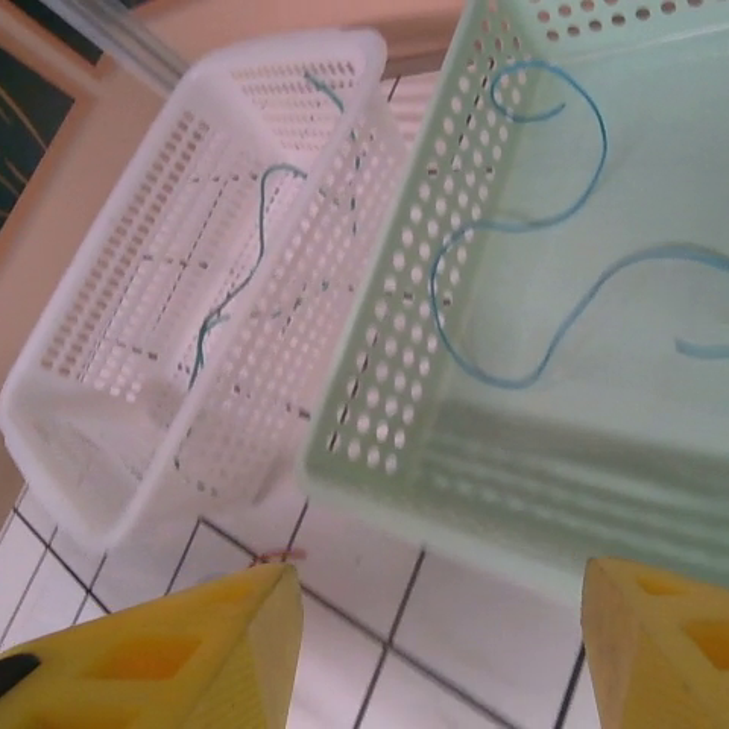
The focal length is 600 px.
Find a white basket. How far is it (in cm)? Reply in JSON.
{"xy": [116, 444], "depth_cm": 47.1}
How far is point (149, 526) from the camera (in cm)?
33.5
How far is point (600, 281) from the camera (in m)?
0.320
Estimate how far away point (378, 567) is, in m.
0.343
